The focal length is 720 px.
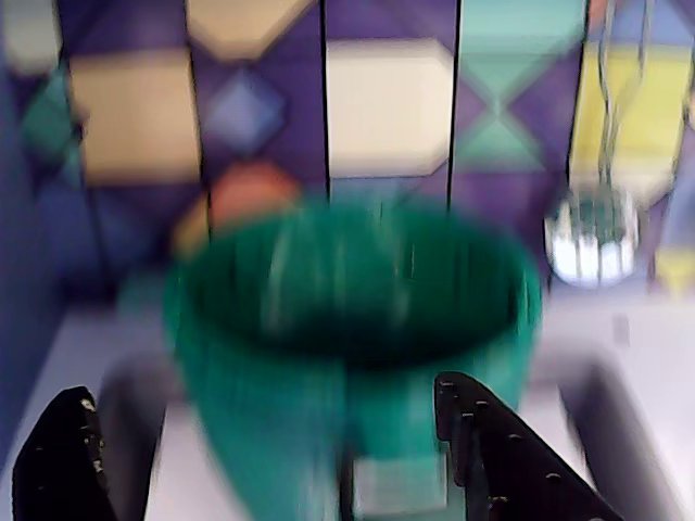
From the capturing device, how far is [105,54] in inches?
11.15

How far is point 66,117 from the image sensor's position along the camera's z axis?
299 mm

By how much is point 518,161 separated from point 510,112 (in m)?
0.02

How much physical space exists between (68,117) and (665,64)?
25.9cm

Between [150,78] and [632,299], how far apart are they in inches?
10.64

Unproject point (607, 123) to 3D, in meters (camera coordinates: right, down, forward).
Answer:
(0.105, -0.060, 0.312)

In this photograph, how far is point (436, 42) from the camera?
0.29 m

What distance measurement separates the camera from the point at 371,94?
30.5 centimetres

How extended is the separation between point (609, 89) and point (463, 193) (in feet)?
0.26

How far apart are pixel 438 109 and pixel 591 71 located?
0.07m

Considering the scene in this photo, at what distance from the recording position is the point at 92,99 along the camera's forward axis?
292 mm

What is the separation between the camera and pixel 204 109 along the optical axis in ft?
0.98

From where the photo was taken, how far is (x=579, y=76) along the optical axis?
30.0cm

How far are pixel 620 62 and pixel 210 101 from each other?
0.17 metres

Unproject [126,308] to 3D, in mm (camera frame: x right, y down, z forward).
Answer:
(-125, 27, 358)

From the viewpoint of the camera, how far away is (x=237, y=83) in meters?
0.29

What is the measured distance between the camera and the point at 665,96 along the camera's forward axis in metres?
0.31

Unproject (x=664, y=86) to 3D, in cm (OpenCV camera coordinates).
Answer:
(12.8, -7.5, 30.4)
